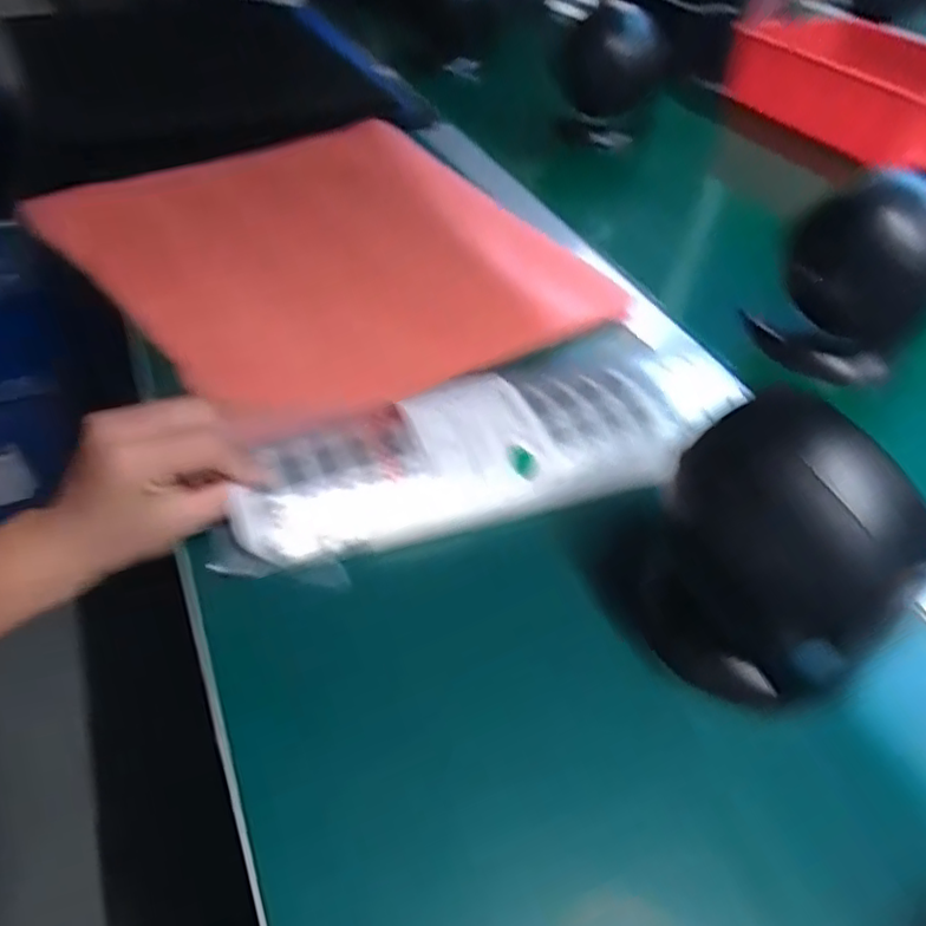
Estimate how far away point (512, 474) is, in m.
0.42
